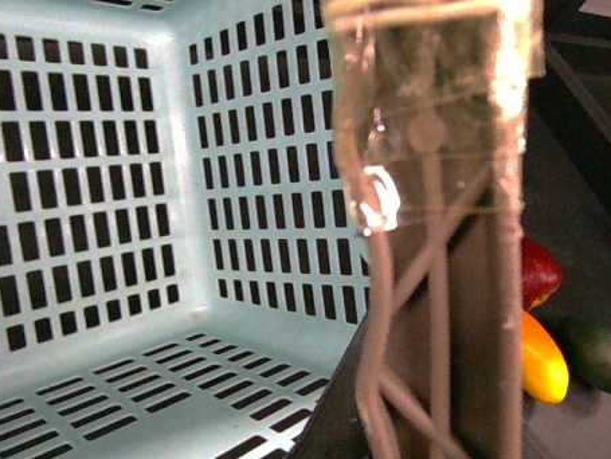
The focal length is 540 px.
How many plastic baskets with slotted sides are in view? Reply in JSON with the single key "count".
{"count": 1}
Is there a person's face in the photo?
No, there isn't.
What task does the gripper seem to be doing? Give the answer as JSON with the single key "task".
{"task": "moving fruit or vegetables into or out of a basket"}
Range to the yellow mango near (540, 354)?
0.509 metres.
